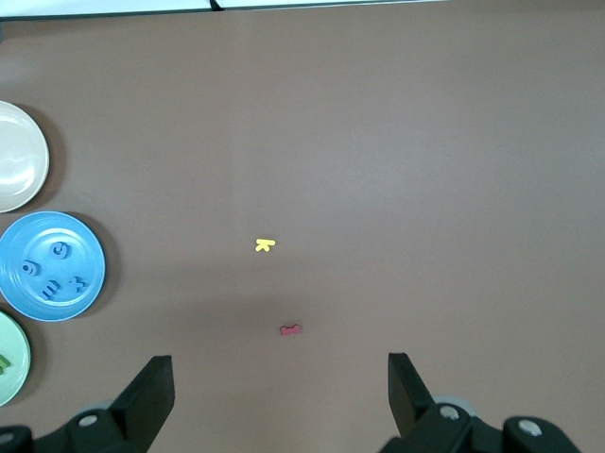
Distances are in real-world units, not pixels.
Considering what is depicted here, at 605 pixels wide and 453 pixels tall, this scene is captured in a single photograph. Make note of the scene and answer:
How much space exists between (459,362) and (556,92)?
512 mm

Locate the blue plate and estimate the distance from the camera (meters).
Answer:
(82, 248), 0.660 meters

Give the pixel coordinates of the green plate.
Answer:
(12,368)

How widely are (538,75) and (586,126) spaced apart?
0.411ft

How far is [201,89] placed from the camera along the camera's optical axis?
648 millimetres

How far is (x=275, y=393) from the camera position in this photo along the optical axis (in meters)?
0.674

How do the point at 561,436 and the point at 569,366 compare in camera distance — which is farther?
the point at 569,366

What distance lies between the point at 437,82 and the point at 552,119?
0.701 feet

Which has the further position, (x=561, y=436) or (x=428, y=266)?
(x=428, y=266)

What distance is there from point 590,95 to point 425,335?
51.2 centimetres

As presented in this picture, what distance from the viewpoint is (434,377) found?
666 millimetres

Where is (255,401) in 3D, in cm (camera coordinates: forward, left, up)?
(67.5, 9.1, -32.3)

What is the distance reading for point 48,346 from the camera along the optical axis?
678mm

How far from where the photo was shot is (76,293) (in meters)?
0.662

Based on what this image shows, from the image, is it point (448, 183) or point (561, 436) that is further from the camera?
point (448, 183)

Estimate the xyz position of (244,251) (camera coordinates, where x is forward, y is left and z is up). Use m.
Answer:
(0.661, 0.108, -0.042)

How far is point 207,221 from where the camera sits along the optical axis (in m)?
0.660

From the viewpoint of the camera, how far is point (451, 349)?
0.663 meters

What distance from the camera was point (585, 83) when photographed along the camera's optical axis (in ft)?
2.078
